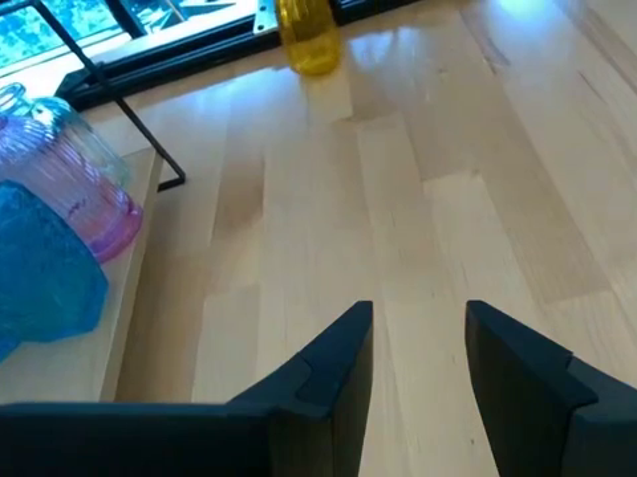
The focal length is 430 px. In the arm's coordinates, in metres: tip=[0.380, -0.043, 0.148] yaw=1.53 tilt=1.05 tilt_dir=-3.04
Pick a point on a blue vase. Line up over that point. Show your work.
Blue vase: at (27, 278)
Spot straight below the gripper: (467, 458)
Offset right in the image ≈ -0.229 m
Offset up in the image ≈ 0.082 m
Image right, in the arm's axes = (cos(yaw), sin(yaw)) = (cos(1.53), sin(1.53)) = (0.041, 0.999)
Image up, in the arm's axes = (-sin(yaw), cos(yaw)) = (-0.999, 0.041)
Move = offset right × image right + offset up × image up = -0.229 × (0.041, 0.999) + 0.082 × (-0.999, 0.041) = (-0.091, -0.225) m
Goal = tip + move = (0.380, -0.043) + (-0.091, -0.225) = (0.289, -0.268) m
Distance to move = √((-0.091)² + (-0.225)²) = 0.243 m
Lined up before moving (within 0.02 m)? 0.243 ≥ 0.02, so no
